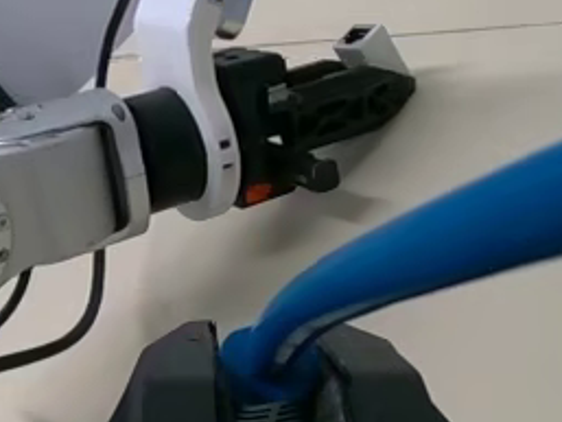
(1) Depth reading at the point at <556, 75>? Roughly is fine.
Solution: ~13 inches
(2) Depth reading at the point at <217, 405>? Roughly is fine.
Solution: ~3 inches
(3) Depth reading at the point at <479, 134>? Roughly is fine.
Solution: ~13 inches
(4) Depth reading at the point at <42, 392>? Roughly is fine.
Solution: ~15 inches
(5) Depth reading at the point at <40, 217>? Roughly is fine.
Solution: ~12 inches
